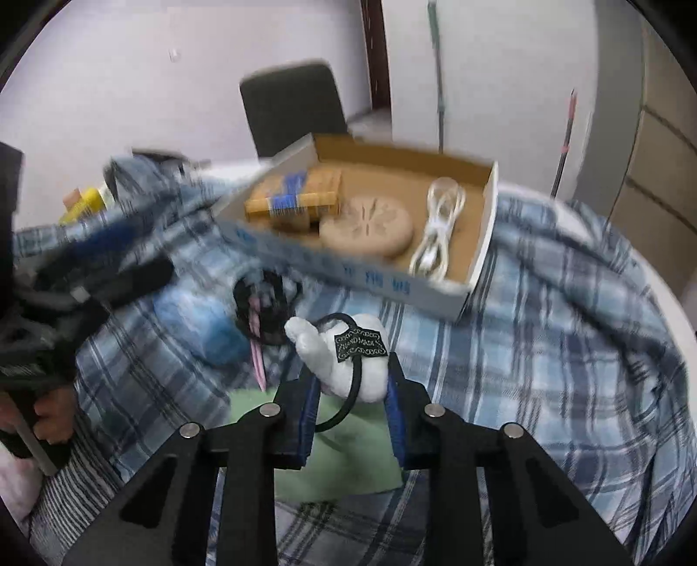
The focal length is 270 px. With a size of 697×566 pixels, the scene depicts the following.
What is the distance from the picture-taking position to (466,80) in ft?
2.598

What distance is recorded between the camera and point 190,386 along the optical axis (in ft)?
0.528

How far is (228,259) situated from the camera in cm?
24.9

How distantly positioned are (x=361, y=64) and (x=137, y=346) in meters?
4.086

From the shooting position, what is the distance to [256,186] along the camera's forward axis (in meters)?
0.270

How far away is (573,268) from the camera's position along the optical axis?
0.524 ft

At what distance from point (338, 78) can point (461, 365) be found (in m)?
3.471

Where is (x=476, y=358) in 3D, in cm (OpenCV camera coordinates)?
(8.2, 4.3, 15.3)

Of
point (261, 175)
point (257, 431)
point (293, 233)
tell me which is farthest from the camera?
point (261, 175)

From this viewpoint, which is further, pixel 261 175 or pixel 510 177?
pixel 510 177

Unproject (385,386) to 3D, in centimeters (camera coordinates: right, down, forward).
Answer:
(1.6, 4.0, 10.6)

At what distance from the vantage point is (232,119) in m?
1.596

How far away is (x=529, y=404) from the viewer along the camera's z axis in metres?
0.122

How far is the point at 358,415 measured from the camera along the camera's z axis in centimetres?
13.6

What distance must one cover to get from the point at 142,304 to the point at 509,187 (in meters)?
0.465

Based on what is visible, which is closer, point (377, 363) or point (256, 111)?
point (377, 363)

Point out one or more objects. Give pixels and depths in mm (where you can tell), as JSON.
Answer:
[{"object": "cardboard box", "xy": [482, 244], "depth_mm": 164}, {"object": "green cloth", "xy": [322, 457], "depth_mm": 122}, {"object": "white plush hair tie", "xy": [346, 365]}]

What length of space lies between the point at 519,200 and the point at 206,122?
6.498 ft
